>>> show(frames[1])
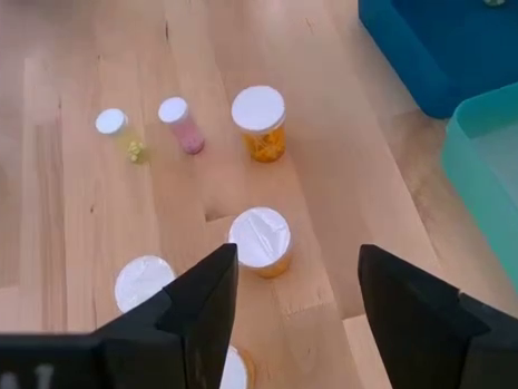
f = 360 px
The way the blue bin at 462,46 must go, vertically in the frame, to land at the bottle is down.
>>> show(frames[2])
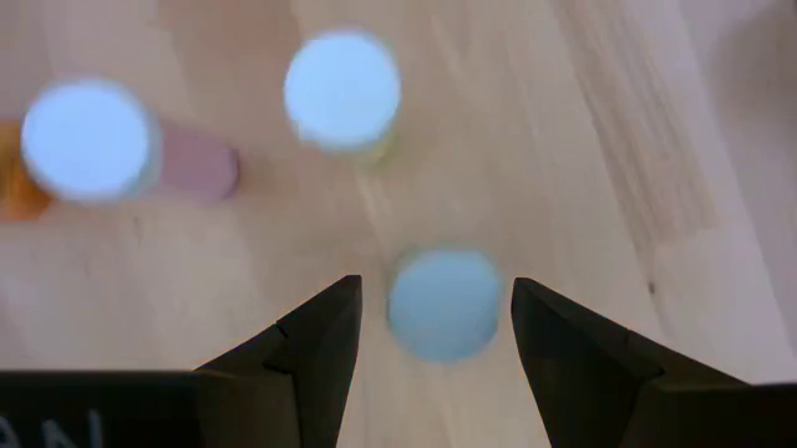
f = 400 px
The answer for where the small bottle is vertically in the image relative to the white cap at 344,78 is down.
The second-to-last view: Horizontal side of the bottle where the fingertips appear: right
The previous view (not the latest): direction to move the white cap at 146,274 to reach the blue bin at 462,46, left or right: right
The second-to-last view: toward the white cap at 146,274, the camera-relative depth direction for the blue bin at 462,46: closer
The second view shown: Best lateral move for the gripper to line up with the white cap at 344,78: left.
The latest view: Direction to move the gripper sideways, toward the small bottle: left.
